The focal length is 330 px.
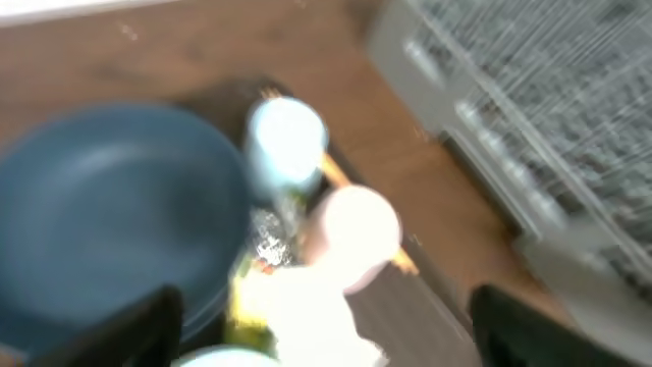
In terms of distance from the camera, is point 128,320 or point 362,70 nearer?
point 128,320

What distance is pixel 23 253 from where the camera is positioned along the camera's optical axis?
253 millimetres

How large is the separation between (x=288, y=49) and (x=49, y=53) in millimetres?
261

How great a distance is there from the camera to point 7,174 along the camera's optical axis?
0.25 meters

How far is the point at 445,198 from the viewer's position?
379 mm

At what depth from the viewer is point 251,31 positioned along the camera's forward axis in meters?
0.43

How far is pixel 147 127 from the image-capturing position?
29.5 cm

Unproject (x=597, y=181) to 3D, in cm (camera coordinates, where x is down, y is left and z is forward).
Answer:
(-0.2, -23.7, 28.8)

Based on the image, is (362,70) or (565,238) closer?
(565,238)

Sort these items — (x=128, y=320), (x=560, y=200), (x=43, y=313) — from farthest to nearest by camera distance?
(x=560, y=200), (x=43, y=313), (x=128, y=320)

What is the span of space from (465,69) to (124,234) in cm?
36.2

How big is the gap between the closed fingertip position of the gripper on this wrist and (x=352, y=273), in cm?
16.3

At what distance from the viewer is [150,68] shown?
0.37 m

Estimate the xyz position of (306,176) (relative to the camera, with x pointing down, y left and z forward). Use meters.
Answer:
(-0.006, 0.019, 0.284)

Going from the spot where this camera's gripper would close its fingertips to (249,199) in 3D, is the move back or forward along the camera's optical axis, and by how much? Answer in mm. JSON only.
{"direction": "forward", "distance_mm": 189}

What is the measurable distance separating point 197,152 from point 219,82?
0.371 ft

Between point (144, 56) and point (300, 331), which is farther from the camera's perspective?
point (144, 56)

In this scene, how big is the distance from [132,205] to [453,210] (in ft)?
1.07

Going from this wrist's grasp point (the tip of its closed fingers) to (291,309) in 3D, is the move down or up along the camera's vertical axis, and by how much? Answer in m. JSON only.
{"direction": "down", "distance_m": 0.068}

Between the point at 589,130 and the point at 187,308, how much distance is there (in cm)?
38.1

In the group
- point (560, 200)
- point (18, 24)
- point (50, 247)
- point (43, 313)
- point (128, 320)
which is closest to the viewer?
point (128, 320)

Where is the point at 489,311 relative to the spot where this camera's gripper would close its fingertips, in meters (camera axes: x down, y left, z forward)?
(-0.001, -0.043, -0.010)

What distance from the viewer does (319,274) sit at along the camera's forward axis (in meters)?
0.28

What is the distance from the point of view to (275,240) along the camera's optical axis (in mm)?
287

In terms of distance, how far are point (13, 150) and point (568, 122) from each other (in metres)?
0.47

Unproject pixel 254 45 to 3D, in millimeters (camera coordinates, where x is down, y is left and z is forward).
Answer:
(-175, 94, 416)

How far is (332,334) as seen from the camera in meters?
0.28
